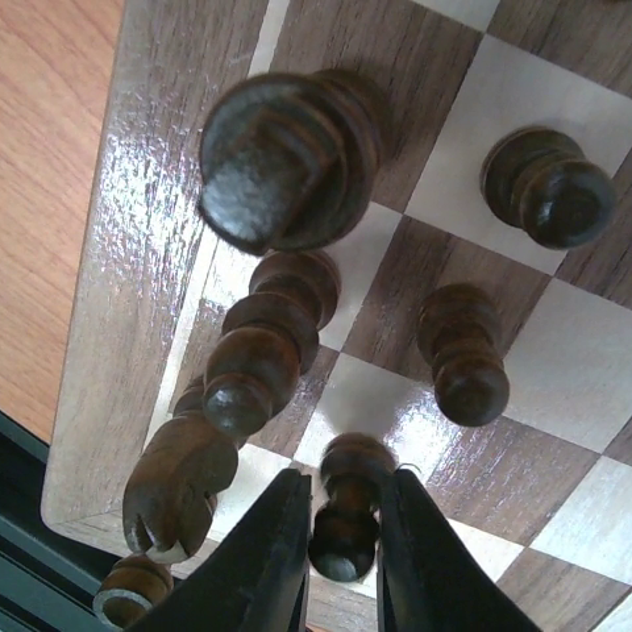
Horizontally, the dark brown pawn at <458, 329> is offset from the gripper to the right.
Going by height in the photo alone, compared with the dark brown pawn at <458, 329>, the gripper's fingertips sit lower.
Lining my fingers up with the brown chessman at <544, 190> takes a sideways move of 0.9 in right.
